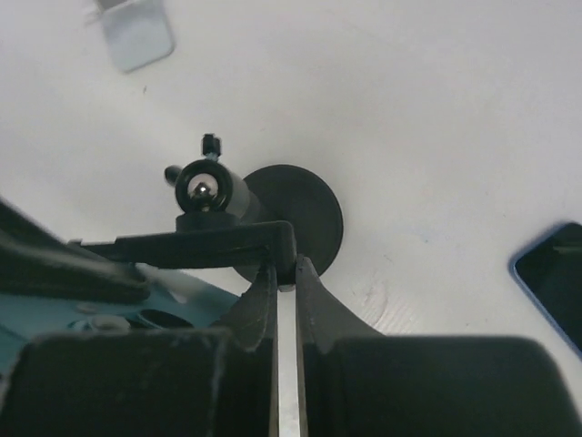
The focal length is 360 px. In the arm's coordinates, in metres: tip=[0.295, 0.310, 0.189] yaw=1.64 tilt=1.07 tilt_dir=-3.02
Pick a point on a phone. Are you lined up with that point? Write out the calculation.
Phone: at (548, 268)
Spot straight below the gripper: (309, 278)
Gap right in the picture ~ 0.203 m
Gap up in the picture ~ 0.008 m
Picture right, in the arm's axes = (cos(yaw), sin(yaw)) = (cos(1.64), sin(1.64)) = (-0.069, 0.998)
Picture up, in the arm's axes = (-sin(yaw), cos(yaw)) = (-0.998, -0.069)
Move = gap right * picture right + gap up * picture up = 0.203 * (-0.069, 0.998) + 0.008 * (-0.998, -0.069) = (-0.022, 0.202) m
Target = tip + move = (0.295, 0.310) + (-0.022, 0.202) = (0.273, 0.512) m
Length of the move = sqrt((-0.022)**2 + 0.202**2) = 0.203 m
Lined up (within 0.02 m)? 0.203 >= 0.02, so no
